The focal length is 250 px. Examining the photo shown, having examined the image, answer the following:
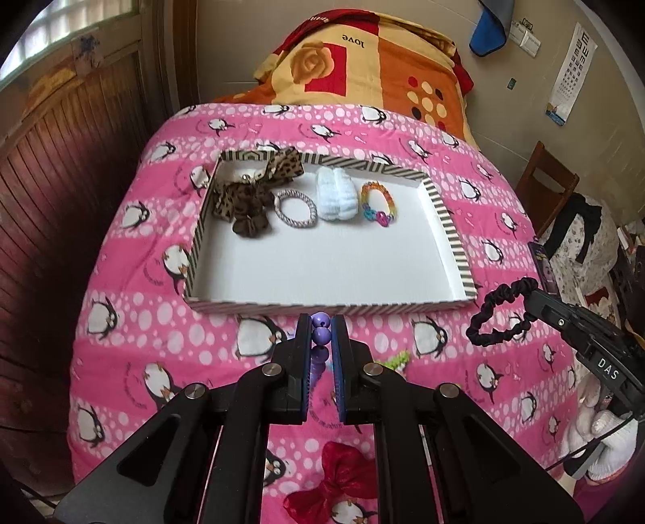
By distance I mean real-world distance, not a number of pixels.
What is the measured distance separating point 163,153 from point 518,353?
0.642m

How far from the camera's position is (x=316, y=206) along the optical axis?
33.0cm

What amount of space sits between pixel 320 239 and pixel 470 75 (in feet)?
2.542

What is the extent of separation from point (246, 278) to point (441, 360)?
24.3cm

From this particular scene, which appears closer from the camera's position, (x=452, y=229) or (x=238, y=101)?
(x=452, y=229)

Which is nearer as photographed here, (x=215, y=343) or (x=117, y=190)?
(x=215, y=343)

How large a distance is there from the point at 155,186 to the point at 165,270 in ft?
0.462

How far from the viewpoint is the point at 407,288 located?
0.961 ft

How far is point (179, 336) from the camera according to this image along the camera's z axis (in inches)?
8.51

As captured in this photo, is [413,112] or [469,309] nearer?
[469,309]

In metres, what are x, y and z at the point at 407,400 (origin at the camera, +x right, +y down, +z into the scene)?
(0.027, 0.042, 0.065)

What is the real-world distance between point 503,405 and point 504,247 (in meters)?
0.289

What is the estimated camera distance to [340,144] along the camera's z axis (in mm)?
389

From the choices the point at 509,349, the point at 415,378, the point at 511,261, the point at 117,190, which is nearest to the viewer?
the point at 415,378

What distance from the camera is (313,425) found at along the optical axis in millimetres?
199

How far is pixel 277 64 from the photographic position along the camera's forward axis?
453mm

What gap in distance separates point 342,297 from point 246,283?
0.106 meters

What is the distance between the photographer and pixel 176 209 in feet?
0.930

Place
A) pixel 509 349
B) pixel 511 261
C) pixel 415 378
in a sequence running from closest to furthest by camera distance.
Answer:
1. pixel 415 378
2. pixel 509 349
3. pixel 511 261

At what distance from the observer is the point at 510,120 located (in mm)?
619

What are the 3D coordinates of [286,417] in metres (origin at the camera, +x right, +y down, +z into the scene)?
(-0.011, 0.048, 0.068)

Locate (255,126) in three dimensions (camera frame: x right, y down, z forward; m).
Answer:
(-0.115, -0.248, 0.387)

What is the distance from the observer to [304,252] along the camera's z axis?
29.1 cm
